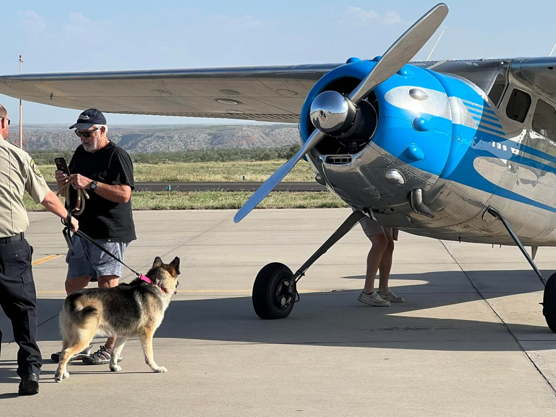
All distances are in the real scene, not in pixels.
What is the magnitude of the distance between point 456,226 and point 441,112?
1.25 metres

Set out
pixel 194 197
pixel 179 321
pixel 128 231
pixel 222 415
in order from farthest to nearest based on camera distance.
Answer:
pixel 194 197
pixel 179 321
pixel 128 231
pixel 222 415

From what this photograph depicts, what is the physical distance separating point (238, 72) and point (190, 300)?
112 inches

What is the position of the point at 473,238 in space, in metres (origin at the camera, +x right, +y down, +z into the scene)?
(1.91, 0.29, 7.14)

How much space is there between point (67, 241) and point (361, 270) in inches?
212

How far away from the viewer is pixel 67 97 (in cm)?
1183

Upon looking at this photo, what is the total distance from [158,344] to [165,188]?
26.8 metres

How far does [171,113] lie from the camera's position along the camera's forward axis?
1277cm

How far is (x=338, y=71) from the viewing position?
19.8ft

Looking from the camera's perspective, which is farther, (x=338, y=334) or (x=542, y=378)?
(x=338, y=334)

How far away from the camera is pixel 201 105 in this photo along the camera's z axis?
11.7 meters

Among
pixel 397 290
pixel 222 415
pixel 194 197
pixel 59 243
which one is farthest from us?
pixel 194 197

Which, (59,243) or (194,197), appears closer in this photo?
(59,243)

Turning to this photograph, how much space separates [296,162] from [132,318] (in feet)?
6.42

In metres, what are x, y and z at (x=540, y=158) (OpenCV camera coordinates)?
(2.51, -0.48, 6.98)

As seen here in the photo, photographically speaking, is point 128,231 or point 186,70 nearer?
point 128,231

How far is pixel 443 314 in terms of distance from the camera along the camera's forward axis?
742 centimetres

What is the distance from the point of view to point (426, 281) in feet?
30.8

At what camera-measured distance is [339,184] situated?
6051 mm

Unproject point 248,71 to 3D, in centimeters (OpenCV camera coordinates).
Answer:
(-36, -167, 889)

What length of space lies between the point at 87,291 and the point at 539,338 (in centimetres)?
375

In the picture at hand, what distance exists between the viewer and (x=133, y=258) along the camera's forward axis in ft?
38.3

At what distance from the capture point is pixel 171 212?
65.3ft
